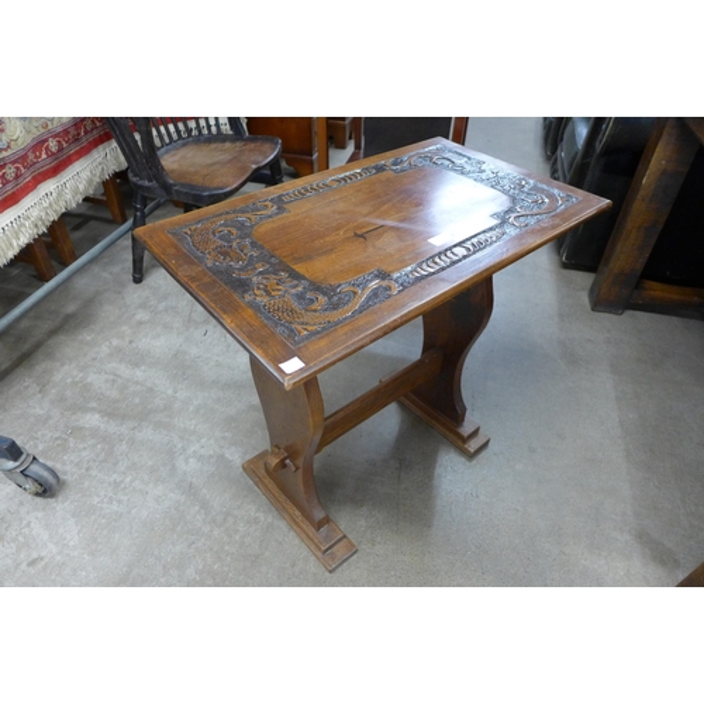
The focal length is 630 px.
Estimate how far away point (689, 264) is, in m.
1.92
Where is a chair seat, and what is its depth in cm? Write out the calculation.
Pixel: (217, 162)
Edge pixels: (164, 166), (276, 155)
Apparent span = sqrt((276 - 164)**2 + (166 - 155)**2) = 113 px
Physical span ~ 34.6 cm
Depth = focal length * physical span / apparent span = 630 * 34.6 / 113 = 192.9 cm
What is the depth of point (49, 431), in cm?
155.3
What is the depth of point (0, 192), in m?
1.52
